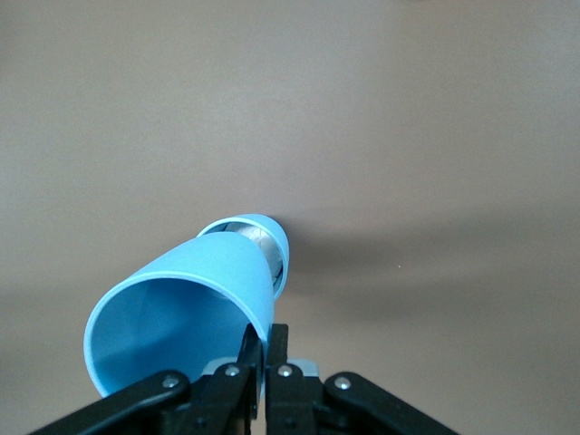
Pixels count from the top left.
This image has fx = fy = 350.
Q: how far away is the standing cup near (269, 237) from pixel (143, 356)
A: 15.6 cm.
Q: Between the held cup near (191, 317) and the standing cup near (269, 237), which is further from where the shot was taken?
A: The standing cup.
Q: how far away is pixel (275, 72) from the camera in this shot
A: 35.0 cm.
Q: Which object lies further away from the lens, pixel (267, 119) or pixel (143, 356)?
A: Pixel (267, 119).
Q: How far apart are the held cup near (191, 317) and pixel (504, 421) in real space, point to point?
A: 37.1 cm.
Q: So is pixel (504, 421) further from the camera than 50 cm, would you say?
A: Nope.
